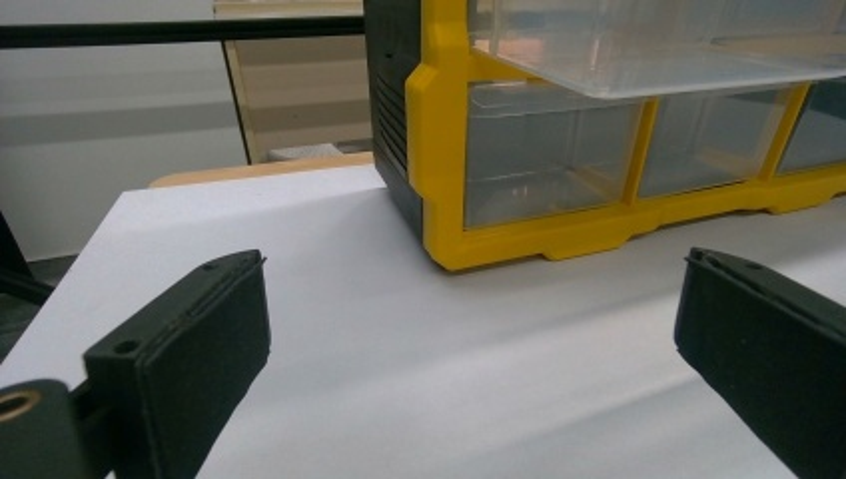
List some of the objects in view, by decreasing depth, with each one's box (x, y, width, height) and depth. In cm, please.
black metal bar: [0, 16, 363, 34]; 93.1 cm
black metal bar: [0, 269, 54, 36]; 84.1 cm
yellow storage drawer cabinet: [365, 0, 481, 269]; 23.0 cm

